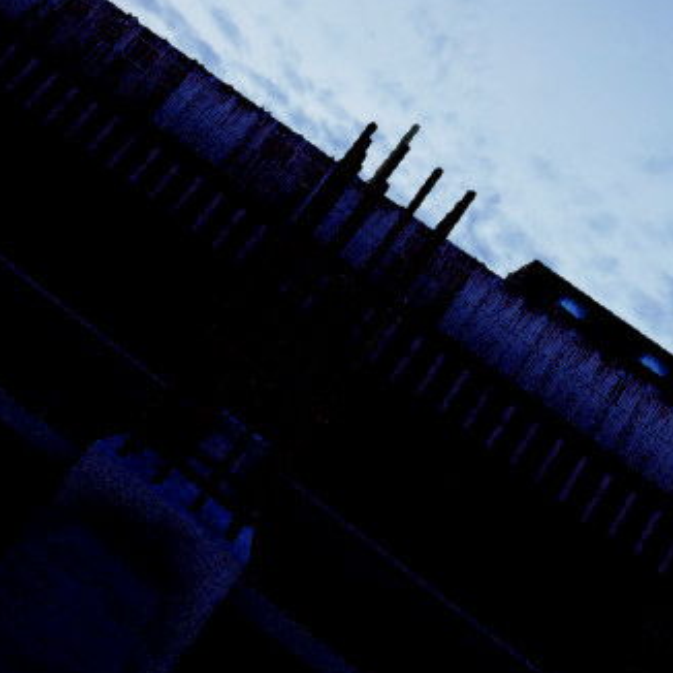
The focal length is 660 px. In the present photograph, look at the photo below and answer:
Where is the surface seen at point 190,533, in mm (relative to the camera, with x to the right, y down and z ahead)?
(-450, 589, 2117)

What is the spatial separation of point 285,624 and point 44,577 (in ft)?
3.85

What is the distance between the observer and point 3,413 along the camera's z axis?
2.28m

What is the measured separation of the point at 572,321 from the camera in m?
15.0

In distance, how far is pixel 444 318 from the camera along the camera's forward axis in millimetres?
14701

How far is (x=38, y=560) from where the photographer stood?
1527 mm

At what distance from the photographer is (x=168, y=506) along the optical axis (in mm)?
2117

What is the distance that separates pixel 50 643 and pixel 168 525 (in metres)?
0.83

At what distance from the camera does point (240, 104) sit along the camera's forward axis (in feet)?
48.3

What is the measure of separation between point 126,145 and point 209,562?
36.9ft

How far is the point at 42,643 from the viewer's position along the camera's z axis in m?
1.26

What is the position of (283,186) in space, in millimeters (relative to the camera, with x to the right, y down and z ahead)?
(-1204, -3434, 14627)

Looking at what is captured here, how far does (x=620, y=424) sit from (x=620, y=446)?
47 cm

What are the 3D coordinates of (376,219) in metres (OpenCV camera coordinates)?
(0.90, -2.68, 14.74)

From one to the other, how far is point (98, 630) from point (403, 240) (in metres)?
13.7

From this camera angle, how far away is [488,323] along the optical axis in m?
14.8

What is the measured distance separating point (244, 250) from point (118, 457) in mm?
10020

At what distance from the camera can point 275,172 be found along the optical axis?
14.6 m
